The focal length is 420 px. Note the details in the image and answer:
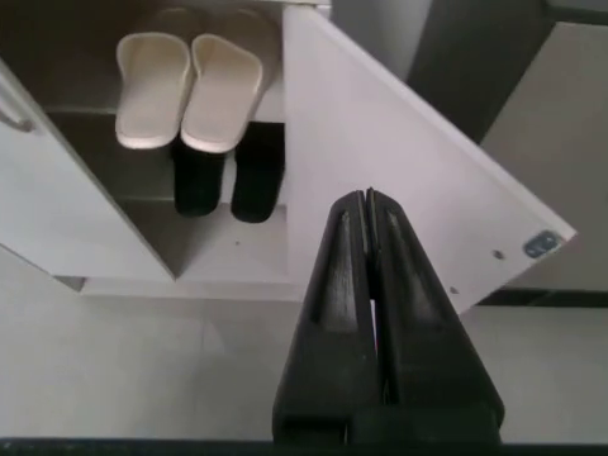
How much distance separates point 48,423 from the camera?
100.0 centimetres

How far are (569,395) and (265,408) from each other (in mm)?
762

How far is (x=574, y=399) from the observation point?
38.94 inches

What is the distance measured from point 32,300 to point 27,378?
0.656 ft

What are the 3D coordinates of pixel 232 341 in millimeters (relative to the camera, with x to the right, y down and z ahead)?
(-179, 287, 1065)

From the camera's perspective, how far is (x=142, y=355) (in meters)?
1.067

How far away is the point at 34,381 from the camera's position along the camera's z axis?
1046 millimetres

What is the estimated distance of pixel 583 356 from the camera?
3.376ft

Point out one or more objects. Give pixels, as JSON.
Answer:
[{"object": "open door", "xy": [414, 165]}, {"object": "white slippers", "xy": [186, 88]}, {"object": "black slippers", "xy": [260, 184]}]

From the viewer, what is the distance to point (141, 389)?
1.030 metres

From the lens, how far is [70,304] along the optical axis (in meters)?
1.132

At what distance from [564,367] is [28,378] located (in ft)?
4.399

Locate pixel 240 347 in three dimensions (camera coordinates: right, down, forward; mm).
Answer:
(-160, 303, 1063)

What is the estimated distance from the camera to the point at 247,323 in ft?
3.516

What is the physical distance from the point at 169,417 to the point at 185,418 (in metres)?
0.039
